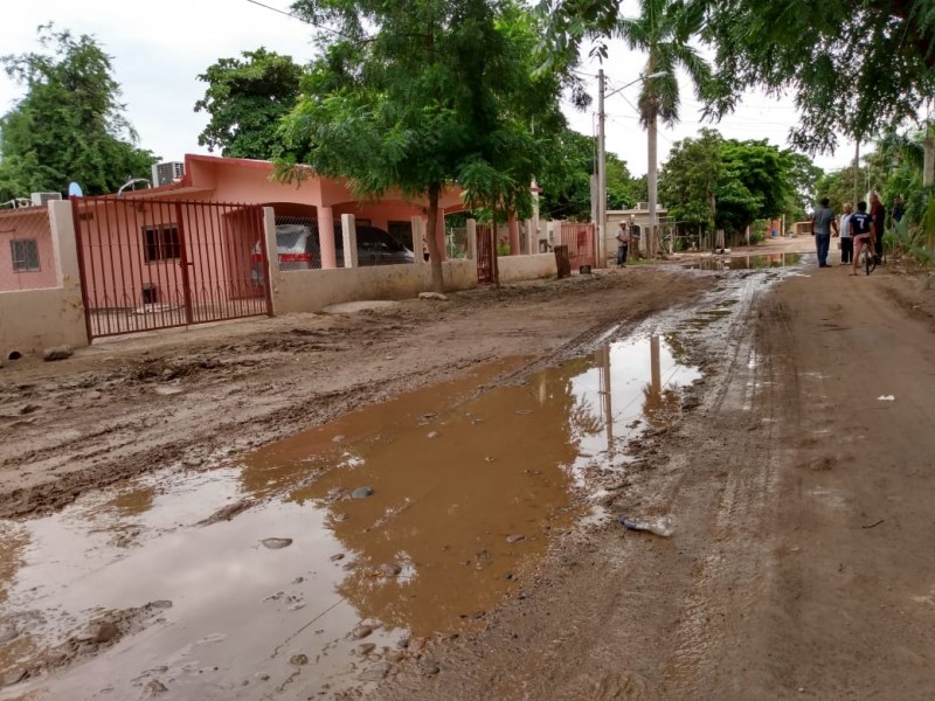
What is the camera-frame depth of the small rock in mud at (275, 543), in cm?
345.7
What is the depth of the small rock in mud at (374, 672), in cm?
238.3
